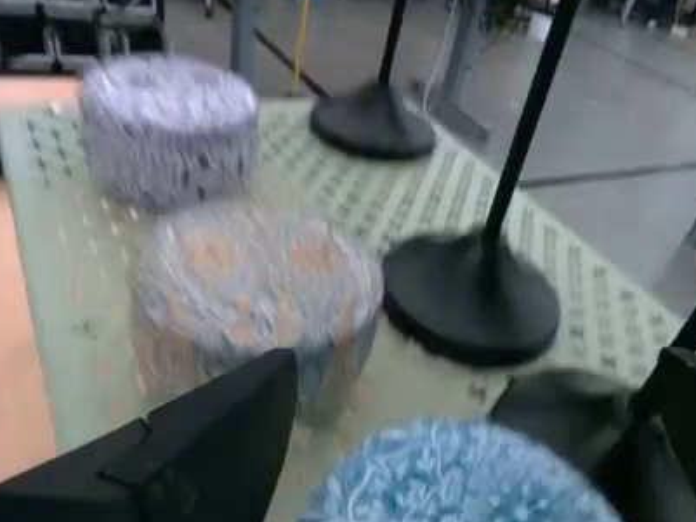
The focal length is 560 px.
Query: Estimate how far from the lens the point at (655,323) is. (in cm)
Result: It's about 20.5 centimetres away.
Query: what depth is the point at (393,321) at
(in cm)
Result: Estimated at 18.5 centimetres.
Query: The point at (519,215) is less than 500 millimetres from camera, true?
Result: Yes
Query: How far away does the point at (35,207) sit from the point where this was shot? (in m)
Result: 0.205 metres from the camera.
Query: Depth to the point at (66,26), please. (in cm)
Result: It's about 191.2 centimetres away.
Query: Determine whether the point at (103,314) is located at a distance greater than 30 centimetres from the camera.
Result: No
